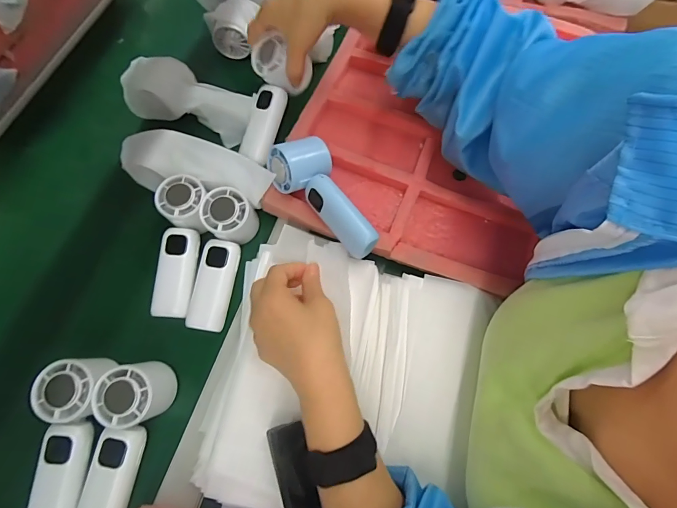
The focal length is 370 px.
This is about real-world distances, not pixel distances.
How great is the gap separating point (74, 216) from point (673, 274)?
25.25 inches

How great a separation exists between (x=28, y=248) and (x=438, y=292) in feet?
1.694

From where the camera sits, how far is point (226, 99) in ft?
1.533

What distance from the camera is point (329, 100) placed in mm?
480

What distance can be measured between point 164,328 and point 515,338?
379 millimetres

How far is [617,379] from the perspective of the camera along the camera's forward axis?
0.198 meters

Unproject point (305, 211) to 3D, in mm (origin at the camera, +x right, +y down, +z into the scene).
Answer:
(-39, -49, 426)

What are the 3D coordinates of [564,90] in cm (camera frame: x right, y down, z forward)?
(17.2, -12.4, 28.1)

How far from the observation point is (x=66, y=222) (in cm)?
51.1

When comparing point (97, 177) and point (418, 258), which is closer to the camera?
point (418, 258)

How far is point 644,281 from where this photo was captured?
198 millimetres

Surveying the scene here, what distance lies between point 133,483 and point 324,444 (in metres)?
0.193

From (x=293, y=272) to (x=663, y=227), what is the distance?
0.275 m

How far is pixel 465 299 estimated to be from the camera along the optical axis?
0.399 m

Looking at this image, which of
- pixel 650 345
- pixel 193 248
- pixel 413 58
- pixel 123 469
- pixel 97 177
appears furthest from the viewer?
pixel 97 177

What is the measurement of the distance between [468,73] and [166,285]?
0.379m

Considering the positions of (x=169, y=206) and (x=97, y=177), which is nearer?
(x=169, y=206)

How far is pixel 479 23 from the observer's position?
35.2cm

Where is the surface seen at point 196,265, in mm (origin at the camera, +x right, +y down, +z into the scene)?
(-158, 13, 413)

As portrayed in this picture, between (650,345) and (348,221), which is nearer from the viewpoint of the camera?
(650,345)

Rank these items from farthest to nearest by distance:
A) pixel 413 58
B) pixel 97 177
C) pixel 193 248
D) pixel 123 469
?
pixel 97 177 > pixel 193 248 > pixel 413 58 > pixel 123 469

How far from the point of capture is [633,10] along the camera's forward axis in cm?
54.5

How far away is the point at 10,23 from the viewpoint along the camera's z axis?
1.478 feet
